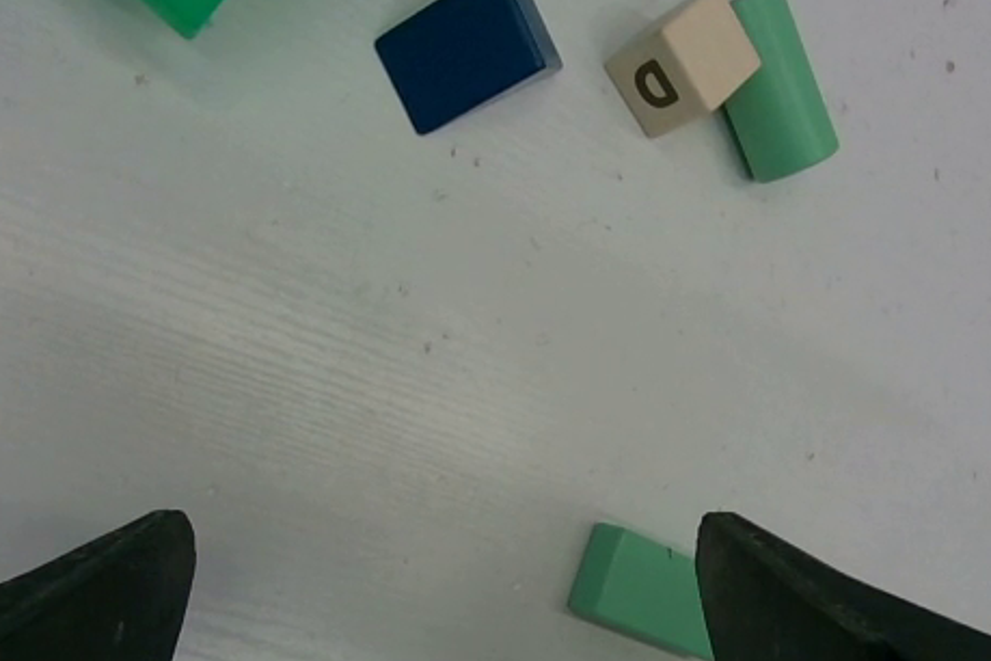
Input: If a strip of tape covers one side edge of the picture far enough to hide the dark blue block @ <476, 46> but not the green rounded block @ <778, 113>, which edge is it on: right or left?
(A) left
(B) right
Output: (A)
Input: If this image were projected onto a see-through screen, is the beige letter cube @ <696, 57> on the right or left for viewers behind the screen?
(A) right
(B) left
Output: (B)
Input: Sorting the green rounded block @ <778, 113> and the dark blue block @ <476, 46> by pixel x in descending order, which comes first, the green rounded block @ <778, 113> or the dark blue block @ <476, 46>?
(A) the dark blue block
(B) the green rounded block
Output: (B)
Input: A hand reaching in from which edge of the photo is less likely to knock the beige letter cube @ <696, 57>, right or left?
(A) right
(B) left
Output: (B)
